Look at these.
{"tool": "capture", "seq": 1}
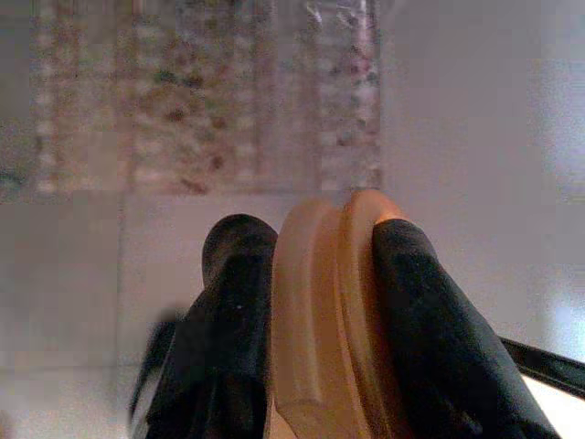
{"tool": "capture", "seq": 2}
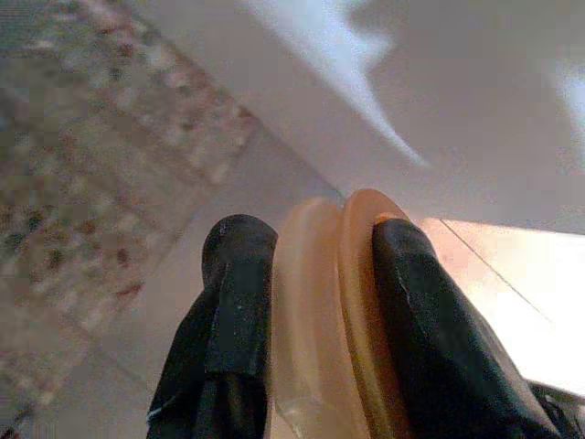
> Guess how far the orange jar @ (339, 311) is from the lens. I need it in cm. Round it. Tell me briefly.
About 7 cm from the camera.
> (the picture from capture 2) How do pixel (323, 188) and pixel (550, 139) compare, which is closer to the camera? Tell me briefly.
Pixel (550, 139), I think.
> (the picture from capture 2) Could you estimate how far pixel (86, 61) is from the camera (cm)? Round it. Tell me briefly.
I'd say 60 cm.
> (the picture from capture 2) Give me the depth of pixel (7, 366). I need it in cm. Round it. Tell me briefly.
I'd estimate 64 cm.
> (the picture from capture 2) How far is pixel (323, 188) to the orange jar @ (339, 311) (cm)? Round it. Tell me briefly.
About 60 cm.
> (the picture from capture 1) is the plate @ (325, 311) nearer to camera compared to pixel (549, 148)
Yes
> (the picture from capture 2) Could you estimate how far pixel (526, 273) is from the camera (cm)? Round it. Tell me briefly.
About 71 cm.
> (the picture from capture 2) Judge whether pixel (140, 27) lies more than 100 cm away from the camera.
No
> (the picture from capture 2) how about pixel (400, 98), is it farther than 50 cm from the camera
No
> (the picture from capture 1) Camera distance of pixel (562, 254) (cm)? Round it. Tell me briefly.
Pixel (562, 254) sits about 40 cm away.
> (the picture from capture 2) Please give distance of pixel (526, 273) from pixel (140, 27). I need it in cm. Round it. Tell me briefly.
They're about 82 cm apart.
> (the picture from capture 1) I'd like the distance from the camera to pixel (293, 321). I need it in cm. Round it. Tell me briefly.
It's 7 cm away.
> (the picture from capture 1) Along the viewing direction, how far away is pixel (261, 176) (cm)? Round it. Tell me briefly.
About 71 cm.
